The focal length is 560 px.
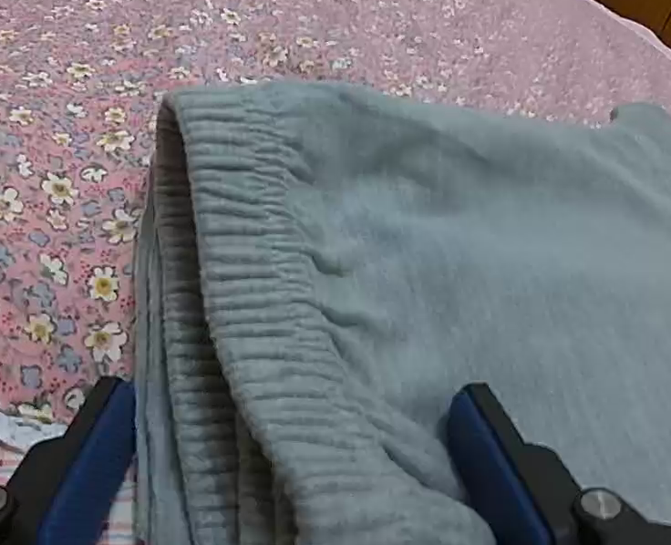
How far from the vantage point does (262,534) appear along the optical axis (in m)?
0.098

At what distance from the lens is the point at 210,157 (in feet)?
0.421

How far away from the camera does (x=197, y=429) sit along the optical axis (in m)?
0.112

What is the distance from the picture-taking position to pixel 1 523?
0.221 feet

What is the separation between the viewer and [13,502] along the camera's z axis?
71 millimetres

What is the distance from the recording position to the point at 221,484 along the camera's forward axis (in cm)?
10.7

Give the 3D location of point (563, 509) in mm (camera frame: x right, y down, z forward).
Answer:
(39, 40, 82)

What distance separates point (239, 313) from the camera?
111mm

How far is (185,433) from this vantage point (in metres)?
0.111

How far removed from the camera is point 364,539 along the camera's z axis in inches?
3.41
